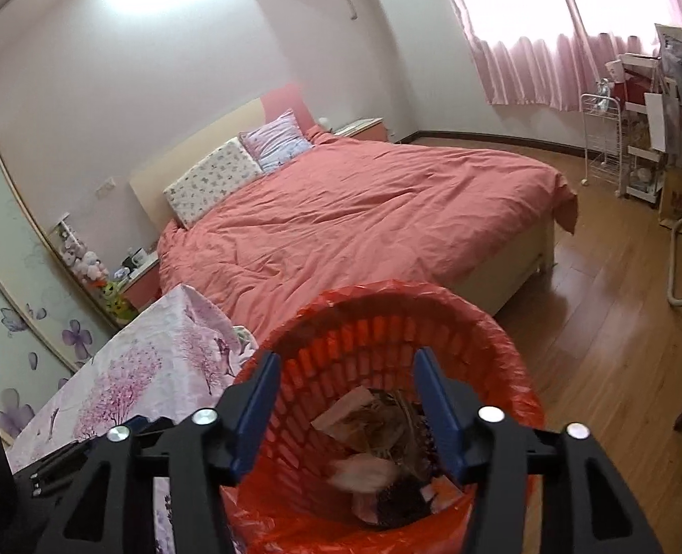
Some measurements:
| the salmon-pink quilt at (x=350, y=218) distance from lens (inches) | 40.5 |
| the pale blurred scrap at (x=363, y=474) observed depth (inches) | 12.3 |
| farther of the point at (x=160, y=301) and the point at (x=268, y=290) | point at (x=268, y=290) |
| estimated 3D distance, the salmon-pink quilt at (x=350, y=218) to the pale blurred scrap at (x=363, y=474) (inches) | 32.9 |
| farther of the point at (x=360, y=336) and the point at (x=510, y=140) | point at (x=510, y=140) |
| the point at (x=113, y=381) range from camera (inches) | 14.8 |
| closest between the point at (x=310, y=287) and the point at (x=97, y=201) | point at (x=310, y=287) |
